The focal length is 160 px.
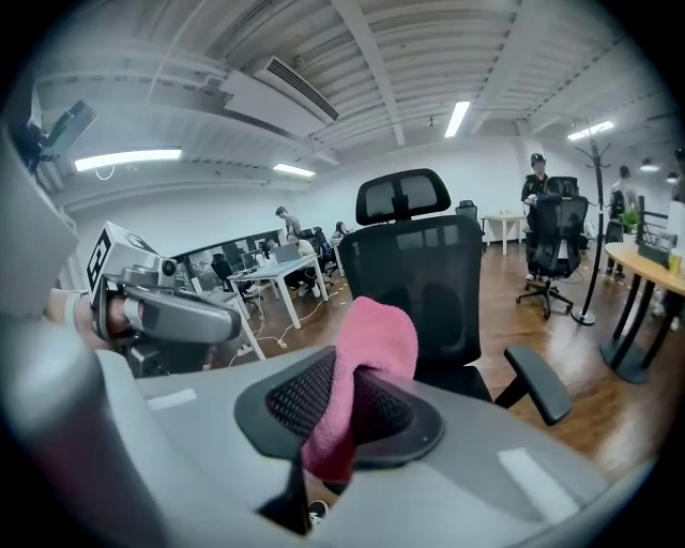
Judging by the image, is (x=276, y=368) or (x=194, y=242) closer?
(x=276, y=368)

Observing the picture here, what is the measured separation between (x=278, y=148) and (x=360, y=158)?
1.994m

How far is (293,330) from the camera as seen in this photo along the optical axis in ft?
6.102

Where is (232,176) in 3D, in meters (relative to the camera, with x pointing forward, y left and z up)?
(2.683, 2.264, 1.936)

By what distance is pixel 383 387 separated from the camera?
0.221ft

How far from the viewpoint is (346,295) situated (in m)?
2.520

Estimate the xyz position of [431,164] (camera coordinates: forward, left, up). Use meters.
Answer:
(3.006, -2.025, 2.392)

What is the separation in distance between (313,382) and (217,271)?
323.5 centimetres

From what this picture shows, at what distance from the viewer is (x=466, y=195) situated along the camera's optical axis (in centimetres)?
288.4

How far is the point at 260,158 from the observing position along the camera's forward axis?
2965mm

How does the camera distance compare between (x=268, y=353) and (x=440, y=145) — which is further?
(x=440, y=145)

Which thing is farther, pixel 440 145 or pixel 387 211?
pixel 440 145

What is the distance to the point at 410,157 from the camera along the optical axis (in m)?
3.164

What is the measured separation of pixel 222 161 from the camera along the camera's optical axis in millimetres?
2446

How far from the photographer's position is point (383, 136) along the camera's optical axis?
10.424 feet

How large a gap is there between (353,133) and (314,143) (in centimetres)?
85.6

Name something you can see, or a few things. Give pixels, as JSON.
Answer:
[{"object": "cloth", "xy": [379, 337]}]

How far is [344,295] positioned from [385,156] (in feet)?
11.256
